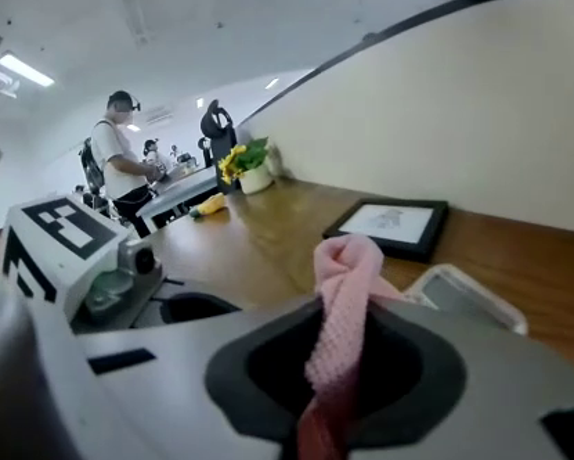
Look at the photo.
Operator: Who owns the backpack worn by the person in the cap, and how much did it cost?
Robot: I can't tell who owns the backpack or what it cost from this photo.
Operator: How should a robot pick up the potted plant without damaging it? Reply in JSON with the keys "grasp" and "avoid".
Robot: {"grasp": "hold the pot firmly around its sides and keep it upright", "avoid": "squeezing or pulling the flowers and leaves"}
Operator: What's the 3D distance the potted yellow flower near <239, 162> to the spot at <386, 175>?
Robot: 52.1 centimetres
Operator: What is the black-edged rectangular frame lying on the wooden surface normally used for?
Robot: Displaying a picture
